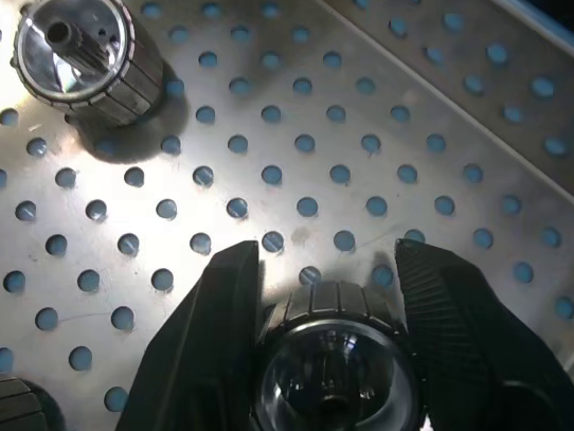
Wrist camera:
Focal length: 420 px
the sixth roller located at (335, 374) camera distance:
8.1 centimetres
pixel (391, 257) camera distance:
12.0 centimetres
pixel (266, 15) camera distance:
14.0 centimetres
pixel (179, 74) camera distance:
13.5 centimetres
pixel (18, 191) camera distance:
12.3 centimetres
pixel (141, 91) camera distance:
12.0 centimetres
